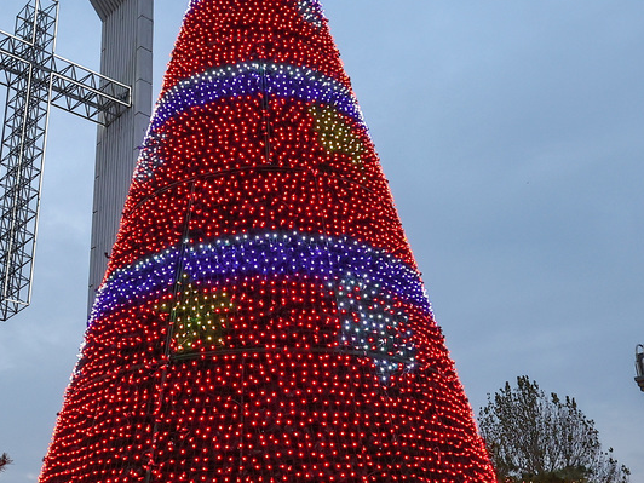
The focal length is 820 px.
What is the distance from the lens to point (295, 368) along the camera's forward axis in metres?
6.23

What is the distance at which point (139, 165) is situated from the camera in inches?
305

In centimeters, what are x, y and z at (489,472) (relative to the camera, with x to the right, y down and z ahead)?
(137, 192, 690)

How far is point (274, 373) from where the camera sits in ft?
20.3

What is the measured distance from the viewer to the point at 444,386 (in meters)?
6.95

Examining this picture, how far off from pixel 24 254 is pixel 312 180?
20.6 m

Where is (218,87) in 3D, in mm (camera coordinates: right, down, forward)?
(-994, -1446, 7745)

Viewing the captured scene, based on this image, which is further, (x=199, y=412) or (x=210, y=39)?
(x=210, y=39)

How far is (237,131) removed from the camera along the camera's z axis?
24.4 ft

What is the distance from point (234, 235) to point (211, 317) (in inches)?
29.9

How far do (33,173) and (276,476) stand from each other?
73.0ft

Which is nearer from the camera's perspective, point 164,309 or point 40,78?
point 164,309

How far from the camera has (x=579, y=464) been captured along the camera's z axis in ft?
98.3

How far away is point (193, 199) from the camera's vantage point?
7114 millimetres

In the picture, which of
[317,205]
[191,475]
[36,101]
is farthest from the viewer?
[36,101]

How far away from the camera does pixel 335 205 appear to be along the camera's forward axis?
23.6ft

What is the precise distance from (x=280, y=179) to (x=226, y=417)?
7.12ft

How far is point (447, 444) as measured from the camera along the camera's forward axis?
6.55 m

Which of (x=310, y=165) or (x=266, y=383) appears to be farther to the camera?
(x=310, y=165)

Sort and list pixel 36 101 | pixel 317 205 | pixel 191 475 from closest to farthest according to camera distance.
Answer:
pixel 191 475 → pixel 317 205 → pixel 36 101

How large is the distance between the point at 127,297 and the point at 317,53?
10.1 ft

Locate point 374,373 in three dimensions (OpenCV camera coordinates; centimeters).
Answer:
(39, 103, 647)

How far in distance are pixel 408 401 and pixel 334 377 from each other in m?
0.67
